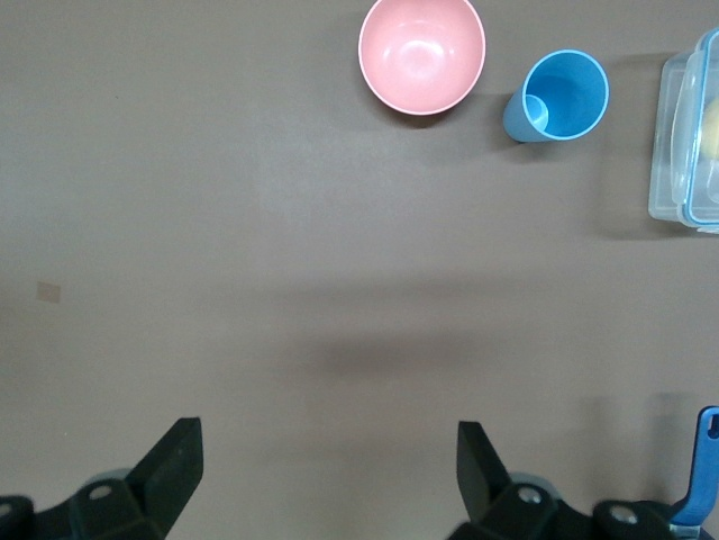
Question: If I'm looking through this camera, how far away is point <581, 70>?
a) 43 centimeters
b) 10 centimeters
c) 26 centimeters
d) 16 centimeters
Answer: a

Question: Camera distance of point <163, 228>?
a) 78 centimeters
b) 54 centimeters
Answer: b

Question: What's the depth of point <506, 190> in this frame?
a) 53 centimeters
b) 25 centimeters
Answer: a

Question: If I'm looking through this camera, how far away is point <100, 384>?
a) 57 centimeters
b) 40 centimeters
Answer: a

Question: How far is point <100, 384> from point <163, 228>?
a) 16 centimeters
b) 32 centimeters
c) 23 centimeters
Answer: c

